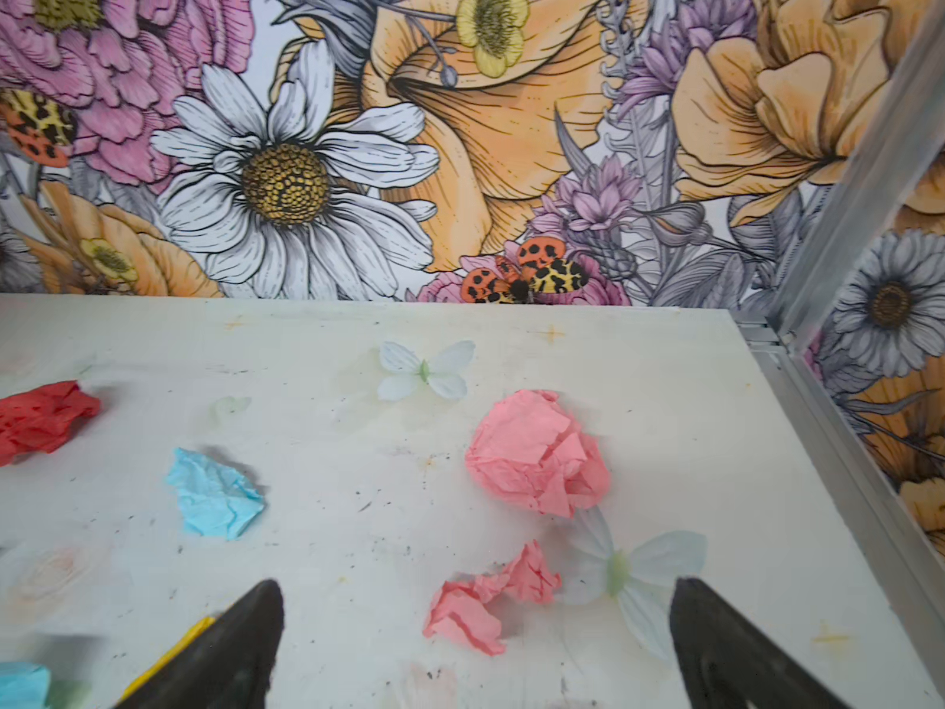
lateral move to align with the light blue paper scrap near (219, 500): 0.191 m to the left
distance from camera to the light blue paper scrap near (219, 500): 0.297 m
